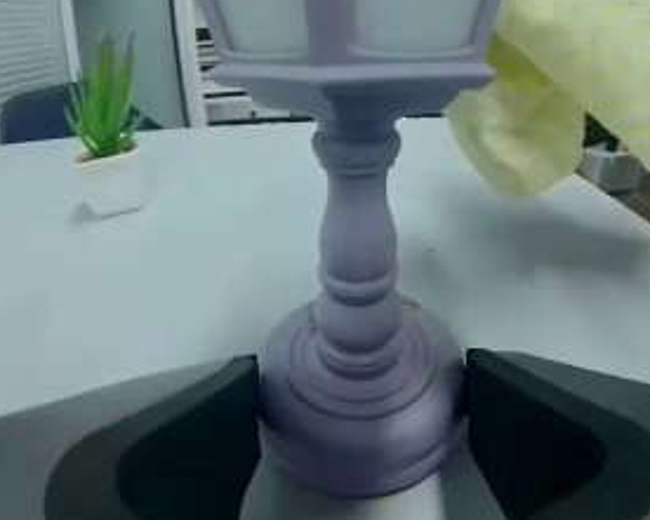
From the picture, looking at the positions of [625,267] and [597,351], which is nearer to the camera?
[597,351]

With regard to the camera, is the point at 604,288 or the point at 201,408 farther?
the point at 604,288

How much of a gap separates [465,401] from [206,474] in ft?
0.225

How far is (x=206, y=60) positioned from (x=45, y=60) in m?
1.429

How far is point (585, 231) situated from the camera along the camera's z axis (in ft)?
0.705

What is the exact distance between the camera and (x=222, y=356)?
153mm

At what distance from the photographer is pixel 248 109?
7.469ft

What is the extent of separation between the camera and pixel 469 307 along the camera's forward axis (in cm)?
17.0

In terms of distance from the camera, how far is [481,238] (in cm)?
21.6

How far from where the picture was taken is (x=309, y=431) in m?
0.089

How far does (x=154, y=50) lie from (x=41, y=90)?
4.063ft

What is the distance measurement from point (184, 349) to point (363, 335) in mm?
107

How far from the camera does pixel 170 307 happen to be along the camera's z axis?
178 mm

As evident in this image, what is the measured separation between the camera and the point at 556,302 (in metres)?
0.165

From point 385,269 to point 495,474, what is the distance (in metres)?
0.063

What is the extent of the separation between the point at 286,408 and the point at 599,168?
9.780 ft

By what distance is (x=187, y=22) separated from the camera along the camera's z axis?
162.0 centimetres

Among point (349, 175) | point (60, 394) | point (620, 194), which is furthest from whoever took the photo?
point (620, 194)

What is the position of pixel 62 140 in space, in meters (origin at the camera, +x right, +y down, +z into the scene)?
(-0.421, -0.168, 0.479)

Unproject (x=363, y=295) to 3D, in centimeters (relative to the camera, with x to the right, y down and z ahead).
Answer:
(0.8, 0.7, 7.2)

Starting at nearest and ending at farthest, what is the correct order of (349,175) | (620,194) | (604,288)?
(349,175), (604,288), (620,194)

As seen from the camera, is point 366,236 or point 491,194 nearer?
point 366,236

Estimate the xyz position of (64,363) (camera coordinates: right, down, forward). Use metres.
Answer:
(-0.115, 0.051, 0.145)
